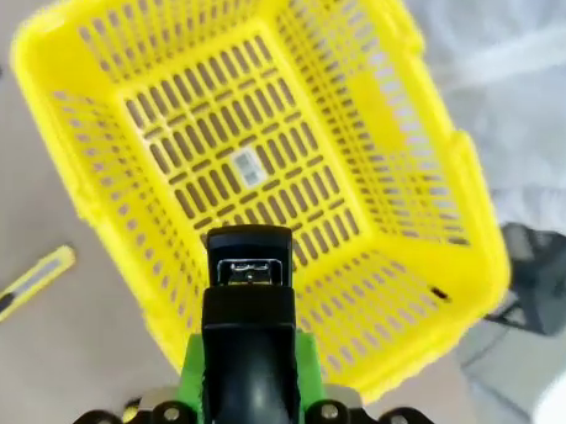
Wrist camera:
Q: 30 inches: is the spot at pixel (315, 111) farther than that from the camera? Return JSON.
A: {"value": false}
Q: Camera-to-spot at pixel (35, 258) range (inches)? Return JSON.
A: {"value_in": 14.9}
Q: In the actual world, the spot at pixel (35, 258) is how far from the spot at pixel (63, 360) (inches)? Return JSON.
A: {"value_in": 4.3}
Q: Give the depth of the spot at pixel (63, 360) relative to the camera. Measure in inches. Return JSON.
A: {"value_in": 15.6}
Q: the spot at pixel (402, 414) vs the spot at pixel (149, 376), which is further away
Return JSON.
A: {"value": "spot at pixel (149, 376)"}
